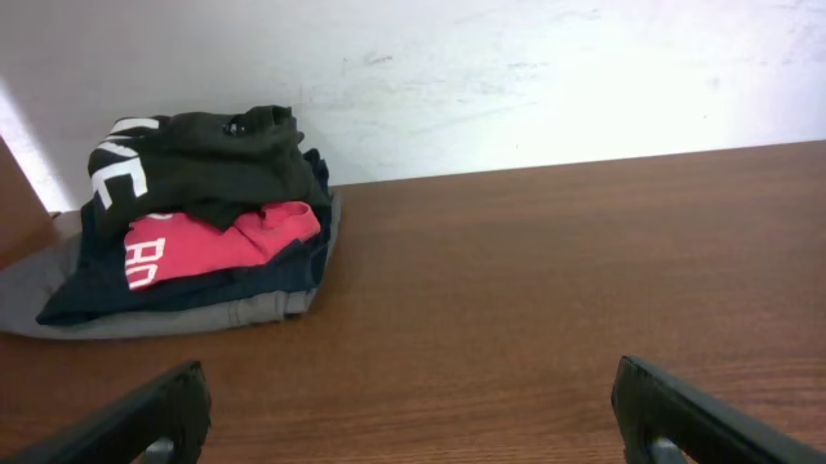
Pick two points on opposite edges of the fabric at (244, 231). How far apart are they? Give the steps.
Real span ≈ 15.9 cm
Edge pixels: (127, 255), (315, 217)
Apparent span = √((315 − 127)² + (255 − 217)²) = 192 px
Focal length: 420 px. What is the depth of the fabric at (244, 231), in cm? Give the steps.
Depth = focal length × real span / apparent span = 420 × 15.9 / 192 = 34.8 cm
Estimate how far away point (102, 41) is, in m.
0.53
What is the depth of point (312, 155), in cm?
54.6
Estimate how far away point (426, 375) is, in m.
0.31
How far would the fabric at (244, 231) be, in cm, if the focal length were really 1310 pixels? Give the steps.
Depth = focal length × real span / apparent span = 1310 × 15.9 / 192 = 108.5 cm
